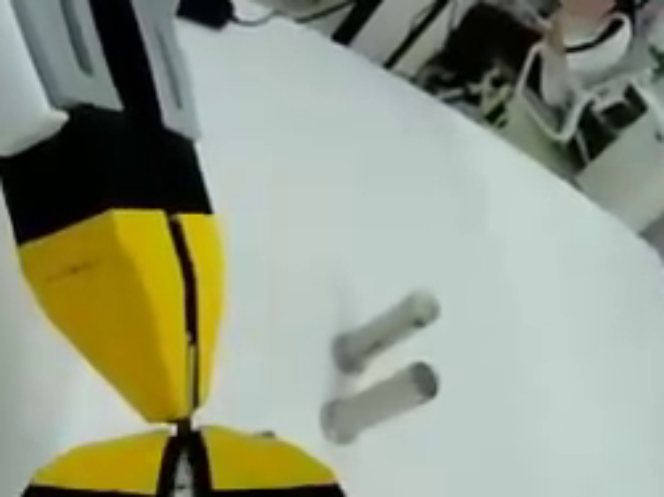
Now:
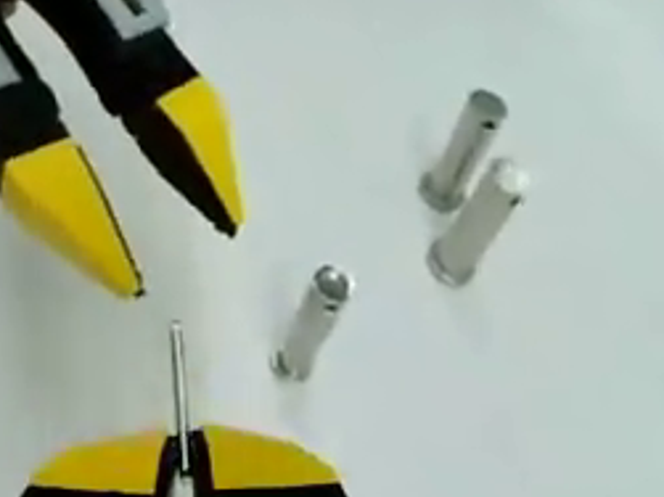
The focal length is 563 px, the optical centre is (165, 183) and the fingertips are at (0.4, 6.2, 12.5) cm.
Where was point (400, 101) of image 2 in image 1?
[336, 250]
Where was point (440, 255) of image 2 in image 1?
[335, 413]
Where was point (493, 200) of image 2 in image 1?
[404, 397]
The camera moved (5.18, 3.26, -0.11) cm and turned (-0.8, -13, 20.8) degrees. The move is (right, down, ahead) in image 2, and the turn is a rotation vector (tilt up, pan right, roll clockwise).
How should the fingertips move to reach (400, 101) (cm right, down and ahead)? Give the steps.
In image 1: (336, 250)
Lens distortion: too large to triangulate
Estimated depth ≈ 31.9 cm
Right of the camera ≈ 14.3 cm
Down from the camera ≈ -5.0 cm
From the fingertips = (right, down, depth) - fingertips = (14.3, -5.0, 31.9) - (0.4, 6.2, 12.5) = (13.9, -11.2, 19.4) cm
Between the fingers? no
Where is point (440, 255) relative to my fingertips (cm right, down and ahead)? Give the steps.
In image 1: (335, 413)
Lens distortion: significant, but it mostly cancels in the depth
With the camera's turn undone = (335, 413) rotated by (0.8, 13, -20.8) degrees = (565, 322)
Parallax in x = 565 - 440 = 125 px
Pixels from centre = 565 - 165 = 400 px
Depth = (focal length * move right - pixels from centre * move ahead) / parallax = (563 * 5.18 - 400 * (-0.11)) / 125 = (2916.34 - (-44)) / 125 = 2960.34 / 125 = 23.7 cm
Right of the camera ≈ 12.7 cm
Down from the camera ≈ 3.3 cm
From the fingertips = (right, down, depth) - fingertips = (12.7, 3.3, 23.7) - (0.4, 6.2, 12.5) = (12.3, -2.9, 11.2) cm
Between the fingers? no
